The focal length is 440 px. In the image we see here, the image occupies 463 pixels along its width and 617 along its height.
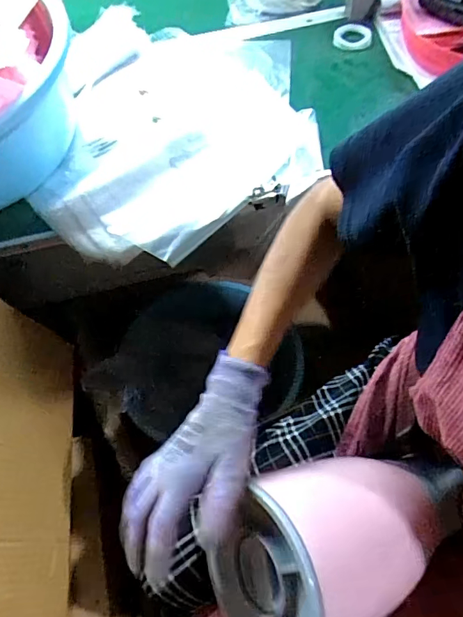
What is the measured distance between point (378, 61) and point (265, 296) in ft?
1.616

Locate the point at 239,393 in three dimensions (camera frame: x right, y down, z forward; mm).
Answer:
(7, 73, 376)

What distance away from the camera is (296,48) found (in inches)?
27.05

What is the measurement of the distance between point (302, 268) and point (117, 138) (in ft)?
1.135

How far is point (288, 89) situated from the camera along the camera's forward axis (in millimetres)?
661

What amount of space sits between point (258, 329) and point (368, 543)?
0.196m

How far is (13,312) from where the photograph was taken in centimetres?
59.0

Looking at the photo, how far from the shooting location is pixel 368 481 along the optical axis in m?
0.381

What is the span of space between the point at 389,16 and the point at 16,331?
2.423 ft

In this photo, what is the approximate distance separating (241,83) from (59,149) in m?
0.315

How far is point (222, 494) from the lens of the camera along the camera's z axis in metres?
0.329

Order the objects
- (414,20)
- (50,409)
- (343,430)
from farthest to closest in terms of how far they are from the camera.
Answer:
(414,20)
(50,409)
(343,430)

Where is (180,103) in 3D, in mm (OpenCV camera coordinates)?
(-79, -316, 678)

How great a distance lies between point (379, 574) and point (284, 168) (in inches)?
17.73

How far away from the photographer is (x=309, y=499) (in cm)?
35.2

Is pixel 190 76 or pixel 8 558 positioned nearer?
pixel 8 558

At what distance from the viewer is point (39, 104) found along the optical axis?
0.474m

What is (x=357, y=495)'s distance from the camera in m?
0.366

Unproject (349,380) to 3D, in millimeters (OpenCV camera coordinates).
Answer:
(152, 94, 569)

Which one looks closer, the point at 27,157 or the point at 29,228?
the point at 27,157

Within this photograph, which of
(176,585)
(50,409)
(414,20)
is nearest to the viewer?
(176,585)

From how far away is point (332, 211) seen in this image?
413 mm

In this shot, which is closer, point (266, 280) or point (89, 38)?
point (266, 280)
